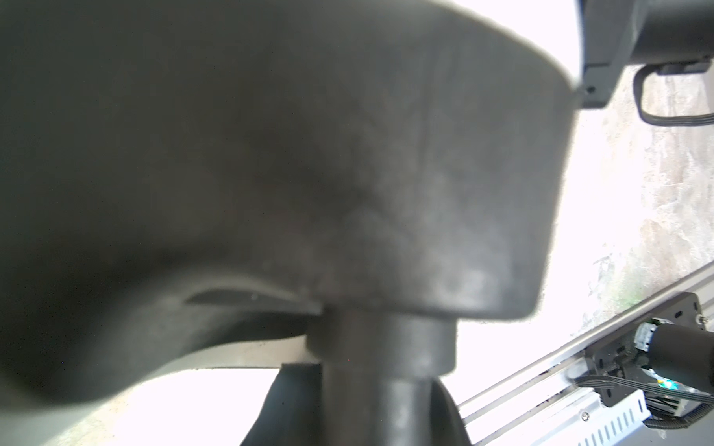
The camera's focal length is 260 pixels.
### In this image, is the spot at pixel (417, 416) over 2.1 centimetres away from the camera?
Yes

### how far away is the spot at pixel (565, 218) from the camera in this shot
Looking through the camera, the spot at pixel (565, 218) is about 33.3 centimetres away.

### Which one is closer up, the spot at pixel (626, 312) or the spot at pixel (154, 420)?
Between the spot at pixel (154, 420) and the spot at pixel (626, 312), the nearer to the camera turns out to be the spot at pixel (154, 420).

### Roughly how far is the spot at pixel (417, 416) from the spot at pixel (626, 312) in the actual scene?
distance from the spot at pixel (417, 416) to the spot at pixel (626, 312) is roughly 46.1 centimetres

### In this image, which is closer: the spot at pixel (652, 186) or the spot at pixel (560, 330)?
Of the spot at pixel (652, 186) and the spot at pixel (560, 330), the camera is closer to the spot at pixel (560, 330).

### From this vantage point, how far off is the spot at pixel (154, 427)?
The distance between the camera and the spot at pixel (154, 427) comes out to 21.0 centimetres.

